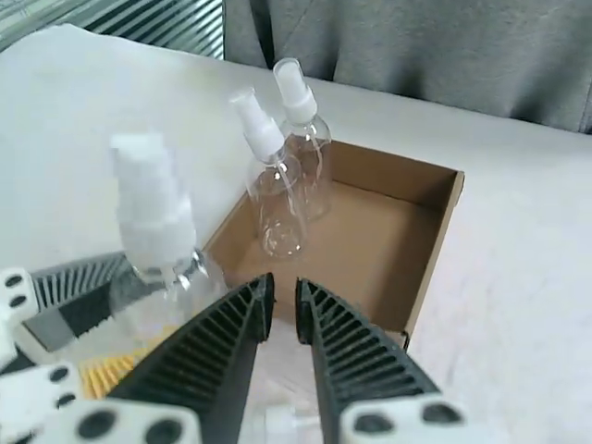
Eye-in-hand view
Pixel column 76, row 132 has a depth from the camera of 48.4 cm.
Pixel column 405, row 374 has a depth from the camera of 8.7 cm.
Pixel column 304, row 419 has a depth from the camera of 27.3 cm.
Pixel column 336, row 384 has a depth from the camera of 8.6 cm.
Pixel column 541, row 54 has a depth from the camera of 41.3 cm.
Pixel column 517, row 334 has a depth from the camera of 31.4 cm.
